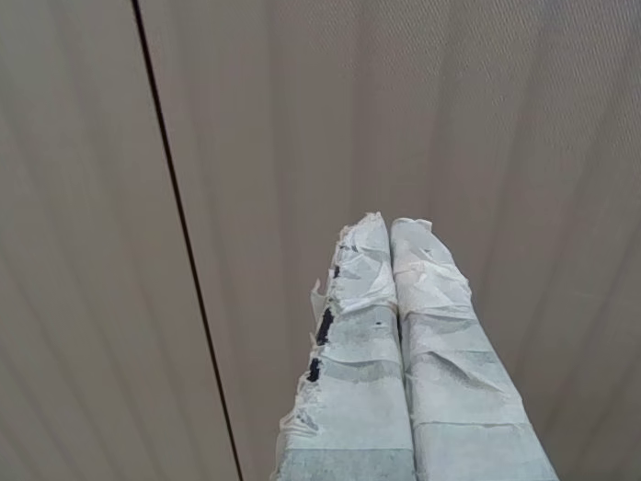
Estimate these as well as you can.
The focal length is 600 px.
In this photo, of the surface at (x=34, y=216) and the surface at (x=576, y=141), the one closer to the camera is the surface at (x=576, y=141).
